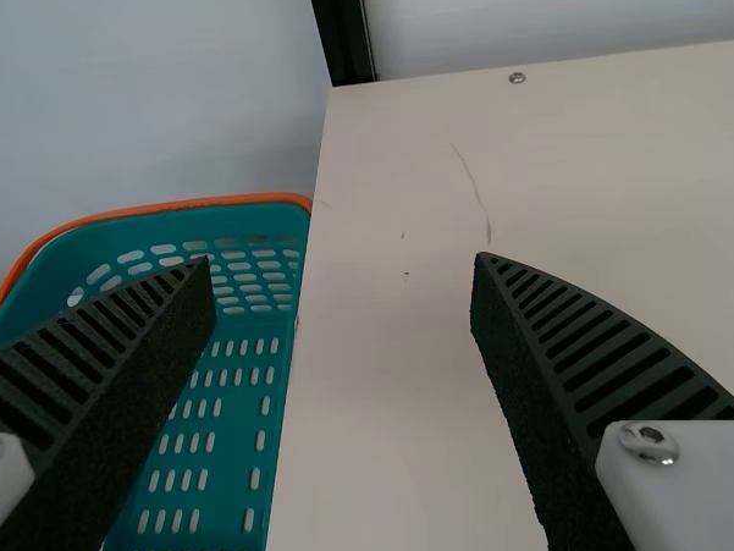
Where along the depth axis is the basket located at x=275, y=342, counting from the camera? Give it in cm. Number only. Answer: 56.5
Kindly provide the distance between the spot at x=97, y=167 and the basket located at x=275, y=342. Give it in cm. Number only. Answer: 32.6
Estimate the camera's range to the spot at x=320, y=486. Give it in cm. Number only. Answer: 24.8
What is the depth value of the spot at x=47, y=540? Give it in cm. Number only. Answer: 7.0
